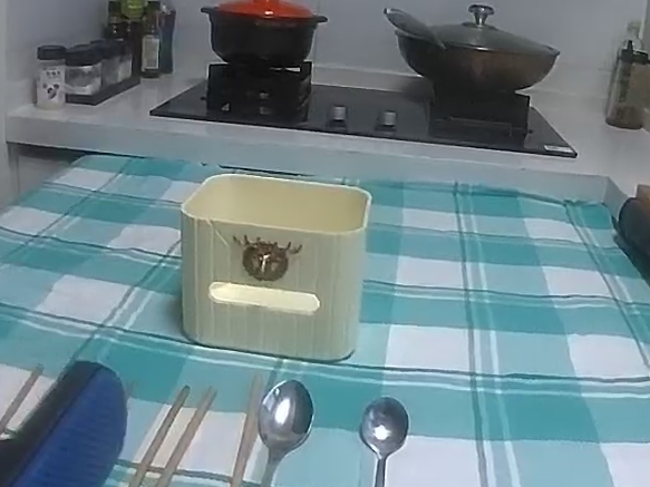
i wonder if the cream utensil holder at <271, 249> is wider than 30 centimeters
no
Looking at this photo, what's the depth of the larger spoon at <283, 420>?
47.3 centimeters
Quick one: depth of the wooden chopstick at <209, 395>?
50.8 centimeters
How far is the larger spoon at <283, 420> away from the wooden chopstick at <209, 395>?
7.5 centimeters
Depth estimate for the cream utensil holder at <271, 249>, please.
55.4 centimeters
